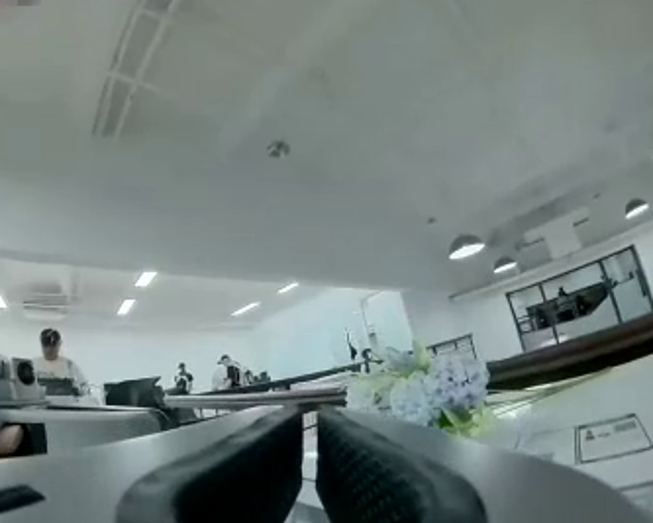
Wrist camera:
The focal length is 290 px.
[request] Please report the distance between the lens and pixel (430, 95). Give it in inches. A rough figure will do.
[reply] The camera is 113 in from pixel (430, 95).
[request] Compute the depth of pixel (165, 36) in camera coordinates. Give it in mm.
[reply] Maybe 1815 mm.
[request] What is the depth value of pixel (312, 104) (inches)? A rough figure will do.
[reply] Roughly 111 in.
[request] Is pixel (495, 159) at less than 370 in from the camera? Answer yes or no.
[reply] Yes
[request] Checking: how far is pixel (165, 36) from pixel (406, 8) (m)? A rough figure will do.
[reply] Close to 2.01 m.
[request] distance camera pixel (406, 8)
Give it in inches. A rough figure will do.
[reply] Depth: 80 in.
